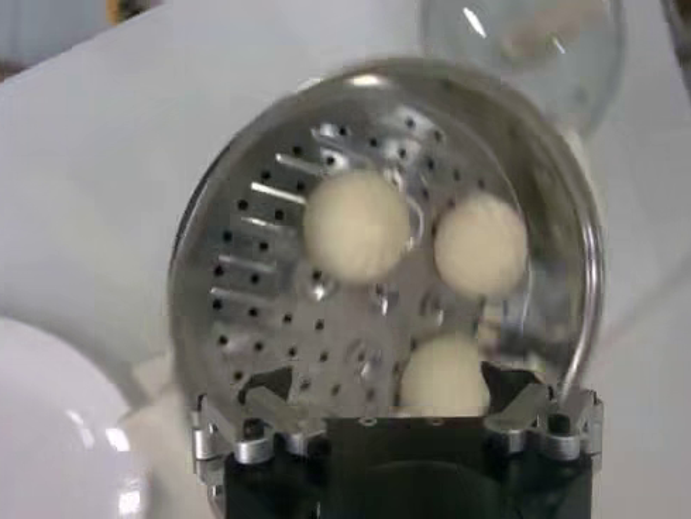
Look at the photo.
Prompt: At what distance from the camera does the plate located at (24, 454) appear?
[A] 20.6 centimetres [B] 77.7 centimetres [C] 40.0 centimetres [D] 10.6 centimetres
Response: C

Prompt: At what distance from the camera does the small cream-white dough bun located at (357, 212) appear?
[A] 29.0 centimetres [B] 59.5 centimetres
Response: A

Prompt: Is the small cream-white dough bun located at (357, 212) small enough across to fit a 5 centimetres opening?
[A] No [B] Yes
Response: A

